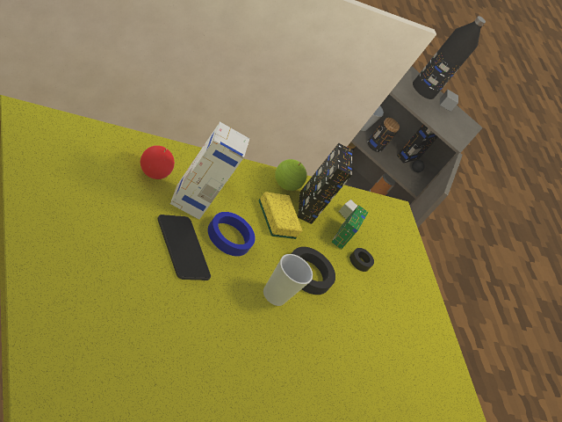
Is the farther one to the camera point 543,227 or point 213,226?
point 543,227

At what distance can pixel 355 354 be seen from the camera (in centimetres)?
220.9

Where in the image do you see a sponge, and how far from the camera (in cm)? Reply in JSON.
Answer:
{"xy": [280, 215], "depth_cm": 233.3}

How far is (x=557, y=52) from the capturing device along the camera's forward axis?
6.094 m

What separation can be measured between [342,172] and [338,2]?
522 mm

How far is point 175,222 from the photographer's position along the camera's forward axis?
2.177 metres

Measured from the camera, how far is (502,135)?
5073 mm

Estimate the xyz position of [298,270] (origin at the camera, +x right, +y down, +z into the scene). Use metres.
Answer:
(0.035, 0.122, 2.186)

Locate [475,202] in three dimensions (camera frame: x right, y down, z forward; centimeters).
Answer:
(83.4, -3.6, 454.2)

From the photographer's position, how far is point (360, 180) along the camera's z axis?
3765mm

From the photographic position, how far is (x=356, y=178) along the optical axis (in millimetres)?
3761

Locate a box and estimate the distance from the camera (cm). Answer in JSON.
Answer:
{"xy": [325, 183], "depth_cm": 234.0}

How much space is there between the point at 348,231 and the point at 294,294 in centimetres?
27.9

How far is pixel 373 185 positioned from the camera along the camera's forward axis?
378.4cm

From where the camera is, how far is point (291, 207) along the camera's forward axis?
2375mm

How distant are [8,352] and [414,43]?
1445 millimetres

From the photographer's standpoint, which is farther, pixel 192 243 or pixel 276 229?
pixel 276 229

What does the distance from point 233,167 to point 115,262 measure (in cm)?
30.7

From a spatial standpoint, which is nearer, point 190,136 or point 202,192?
point 202,192
